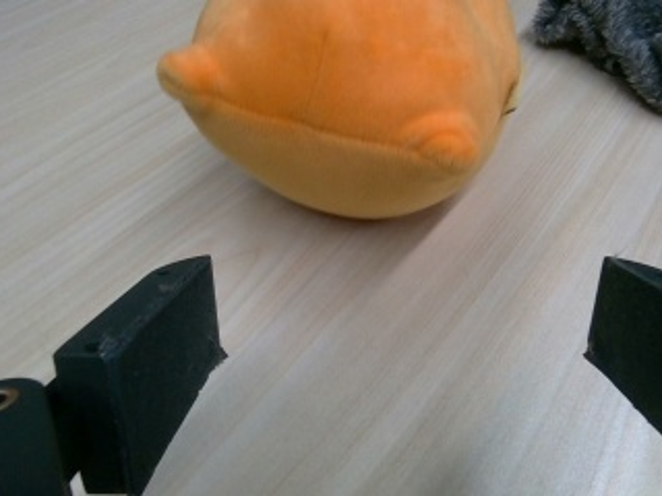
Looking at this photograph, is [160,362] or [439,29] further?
[439,29]

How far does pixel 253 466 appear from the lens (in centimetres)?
14.8

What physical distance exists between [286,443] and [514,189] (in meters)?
0.151

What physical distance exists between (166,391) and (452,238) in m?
0.146

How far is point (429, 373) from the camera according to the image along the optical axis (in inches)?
6.33

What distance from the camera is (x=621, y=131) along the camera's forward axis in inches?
8.99

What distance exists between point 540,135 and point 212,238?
17.6 cm

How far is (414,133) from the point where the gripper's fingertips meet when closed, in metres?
0.047

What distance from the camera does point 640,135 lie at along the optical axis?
0.739 ft

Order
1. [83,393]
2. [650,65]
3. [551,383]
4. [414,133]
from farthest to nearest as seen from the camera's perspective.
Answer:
[650,65], [551,383], [414,133], [83,393]

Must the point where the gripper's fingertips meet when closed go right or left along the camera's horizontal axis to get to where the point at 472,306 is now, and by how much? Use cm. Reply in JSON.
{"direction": "right", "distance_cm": 3.8}

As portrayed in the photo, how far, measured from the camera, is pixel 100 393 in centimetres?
6.5

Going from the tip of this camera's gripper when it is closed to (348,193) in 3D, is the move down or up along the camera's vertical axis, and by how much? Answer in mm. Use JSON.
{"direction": "up", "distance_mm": 27}

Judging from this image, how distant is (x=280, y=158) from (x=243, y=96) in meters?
0.023

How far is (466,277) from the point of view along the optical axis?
7.21 inches

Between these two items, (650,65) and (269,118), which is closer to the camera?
(269,118)

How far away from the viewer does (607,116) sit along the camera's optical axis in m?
0.236

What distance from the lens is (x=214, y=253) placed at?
0.662 feet

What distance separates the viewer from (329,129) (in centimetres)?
13.7

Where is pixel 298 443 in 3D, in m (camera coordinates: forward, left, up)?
(0.151, 0.010, -0.065)

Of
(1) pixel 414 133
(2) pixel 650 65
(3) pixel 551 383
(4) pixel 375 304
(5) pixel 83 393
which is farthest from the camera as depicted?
(2) pixel 650 65

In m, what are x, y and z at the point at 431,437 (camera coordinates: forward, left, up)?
(0.148, -0.034, -0.063)

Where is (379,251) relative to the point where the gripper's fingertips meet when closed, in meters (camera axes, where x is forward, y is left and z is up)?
(0.083, -0.003, 0.006)

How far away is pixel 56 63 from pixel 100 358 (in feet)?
1.041

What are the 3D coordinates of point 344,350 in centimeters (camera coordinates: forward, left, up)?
(16.9, -0.5, -3.9)

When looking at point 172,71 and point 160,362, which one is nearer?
point 160,362

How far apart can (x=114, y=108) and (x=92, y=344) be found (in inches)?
9.63
